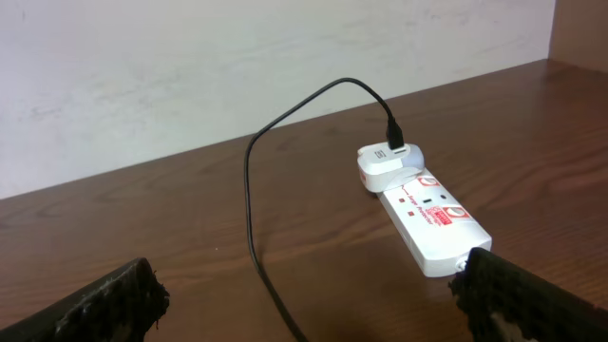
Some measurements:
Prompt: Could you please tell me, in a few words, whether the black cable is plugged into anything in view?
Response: Plugged into the white adapter

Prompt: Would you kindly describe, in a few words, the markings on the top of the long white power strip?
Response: Red printed labels and symbols

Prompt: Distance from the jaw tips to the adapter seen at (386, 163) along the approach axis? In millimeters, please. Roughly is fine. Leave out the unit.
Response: 232

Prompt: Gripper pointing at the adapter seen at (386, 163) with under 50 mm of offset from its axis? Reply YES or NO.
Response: NO

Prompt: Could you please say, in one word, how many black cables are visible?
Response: One

